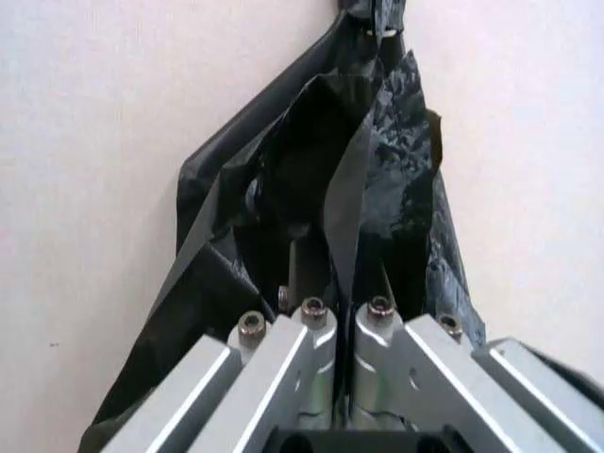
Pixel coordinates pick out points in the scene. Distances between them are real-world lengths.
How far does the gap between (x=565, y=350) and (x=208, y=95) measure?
62.4 centimetres

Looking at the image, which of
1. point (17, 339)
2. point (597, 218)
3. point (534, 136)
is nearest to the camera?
point (17, 339)

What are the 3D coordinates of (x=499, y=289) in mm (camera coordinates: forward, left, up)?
(417, -277, -63)

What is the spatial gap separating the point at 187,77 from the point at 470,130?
286mm

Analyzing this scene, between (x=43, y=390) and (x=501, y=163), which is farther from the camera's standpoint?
(x=501, y=163)

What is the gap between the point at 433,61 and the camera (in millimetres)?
292

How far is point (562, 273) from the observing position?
1.446 ft

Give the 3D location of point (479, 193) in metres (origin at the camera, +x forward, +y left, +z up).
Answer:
(0.357, -0.213, 0.030)

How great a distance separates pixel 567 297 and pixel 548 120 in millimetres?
240

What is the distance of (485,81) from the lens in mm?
312

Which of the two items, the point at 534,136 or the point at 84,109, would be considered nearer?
the point at 84,109

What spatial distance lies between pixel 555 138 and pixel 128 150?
1.500ft

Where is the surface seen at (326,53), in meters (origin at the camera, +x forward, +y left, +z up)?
(0.250, -0.022, 0.108)

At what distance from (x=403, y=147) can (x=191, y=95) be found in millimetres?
183

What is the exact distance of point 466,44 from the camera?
29.4 cm

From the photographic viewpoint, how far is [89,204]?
251mm

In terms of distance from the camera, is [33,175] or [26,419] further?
[26,419]

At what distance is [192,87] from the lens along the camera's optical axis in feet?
0.796

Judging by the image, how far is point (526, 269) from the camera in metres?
0.418

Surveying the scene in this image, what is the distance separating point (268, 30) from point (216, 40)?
0.135 feet

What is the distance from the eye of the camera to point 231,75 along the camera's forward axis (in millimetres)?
247

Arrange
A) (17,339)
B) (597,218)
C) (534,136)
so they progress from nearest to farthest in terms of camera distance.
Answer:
(17,339)
(534,136)
(597,218)

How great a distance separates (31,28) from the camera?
0.206m
